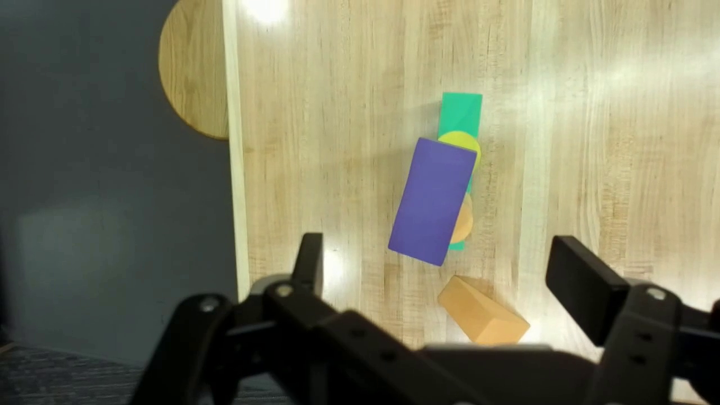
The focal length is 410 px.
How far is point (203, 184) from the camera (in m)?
1.765
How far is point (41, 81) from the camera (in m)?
1.910
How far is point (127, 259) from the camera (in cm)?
194.0
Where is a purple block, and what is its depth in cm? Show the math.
Pixel: (441, 166)
Edge pixels: (415, 258), (448, 144)
Size in the image = √((448 - 415)² + (258 - 144)²) = 119 px
Actual size ≈ 7.0 cm
Depth = focal length × actual size / size in the image = 410 × 7.0 / 119 = 24.1 cm
